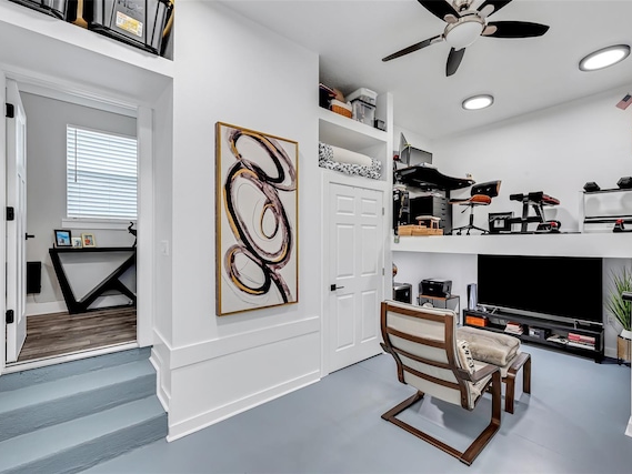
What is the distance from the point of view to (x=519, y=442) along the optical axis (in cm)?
201

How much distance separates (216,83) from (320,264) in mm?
1797

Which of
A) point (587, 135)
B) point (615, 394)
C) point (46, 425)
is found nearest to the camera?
point (46, 425)

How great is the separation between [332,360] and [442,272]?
2.79m

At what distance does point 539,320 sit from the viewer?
3759 mm

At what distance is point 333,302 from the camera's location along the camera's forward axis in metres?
3.10

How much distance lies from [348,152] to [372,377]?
238 cm

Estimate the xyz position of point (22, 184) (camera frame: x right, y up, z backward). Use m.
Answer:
(-2.49, 0.44, -2.58)

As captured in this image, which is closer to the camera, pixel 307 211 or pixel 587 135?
pixel 307 211

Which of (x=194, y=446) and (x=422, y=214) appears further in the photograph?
(x=422, y=214)

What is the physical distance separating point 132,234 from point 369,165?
11.1 ft

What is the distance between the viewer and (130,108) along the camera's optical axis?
268 centimetres

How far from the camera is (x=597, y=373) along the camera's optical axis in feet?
9.79

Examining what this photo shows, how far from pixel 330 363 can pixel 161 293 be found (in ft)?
5.76

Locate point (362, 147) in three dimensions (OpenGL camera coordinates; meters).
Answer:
(0.61, 1.16, -3.78)

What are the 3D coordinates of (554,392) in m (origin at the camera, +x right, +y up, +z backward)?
(2.19, -1.42, -2.64)

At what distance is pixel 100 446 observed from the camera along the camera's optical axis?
1881 mm

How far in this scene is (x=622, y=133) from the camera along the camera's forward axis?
338 centimetres

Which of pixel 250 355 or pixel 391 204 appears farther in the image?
pixel 391 204

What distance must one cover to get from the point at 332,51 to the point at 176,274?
2.50 m

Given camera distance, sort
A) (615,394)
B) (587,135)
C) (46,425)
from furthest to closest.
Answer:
(587,135)
(615,394)
(46,425)

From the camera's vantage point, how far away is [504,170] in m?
4.37

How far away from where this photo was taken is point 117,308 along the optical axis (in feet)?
12.7
